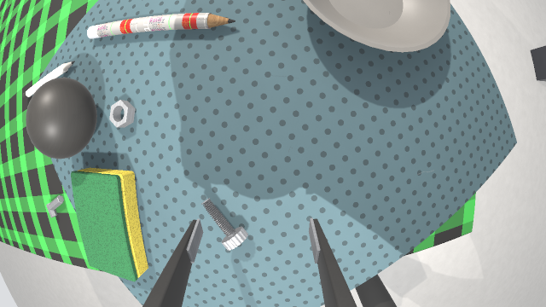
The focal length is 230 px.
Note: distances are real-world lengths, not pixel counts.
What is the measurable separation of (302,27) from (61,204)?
0.30 meters

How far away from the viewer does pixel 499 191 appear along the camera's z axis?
0.92m

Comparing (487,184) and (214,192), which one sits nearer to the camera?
(214,192)

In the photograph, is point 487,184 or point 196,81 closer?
point 196,81

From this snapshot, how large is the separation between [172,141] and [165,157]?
1.3 centimetres

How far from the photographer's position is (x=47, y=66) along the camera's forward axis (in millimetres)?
165

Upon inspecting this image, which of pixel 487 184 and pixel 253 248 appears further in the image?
pixel 487 184

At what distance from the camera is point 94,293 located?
1.16 metres

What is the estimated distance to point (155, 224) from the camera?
17.0 cm

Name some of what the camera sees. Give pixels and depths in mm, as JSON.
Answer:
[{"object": "pen", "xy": [50, 76], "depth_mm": 156}, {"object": "hex key", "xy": [55, 205], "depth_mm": 171}, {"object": "marker", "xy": [158, 24], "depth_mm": 143}, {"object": "bolt", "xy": [231, 234], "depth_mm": 153}, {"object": "nut", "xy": [118, 112], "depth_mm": 159}, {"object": "ball", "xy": [60, 118], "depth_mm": 112}]

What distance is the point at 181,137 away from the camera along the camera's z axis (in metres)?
0.16

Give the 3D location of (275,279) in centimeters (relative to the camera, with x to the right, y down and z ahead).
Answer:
(0.2, 10.1, 16.8)

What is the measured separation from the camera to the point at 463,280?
98.2 centimetres

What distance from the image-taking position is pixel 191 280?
6.81 inches

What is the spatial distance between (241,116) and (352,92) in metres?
0.08

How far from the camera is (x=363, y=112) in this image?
0.500 feet

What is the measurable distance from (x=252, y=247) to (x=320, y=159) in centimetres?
8.4

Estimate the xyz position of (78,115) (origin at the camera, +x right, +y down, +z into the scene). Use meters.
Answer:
(-0.141, -0.027, 0.125)
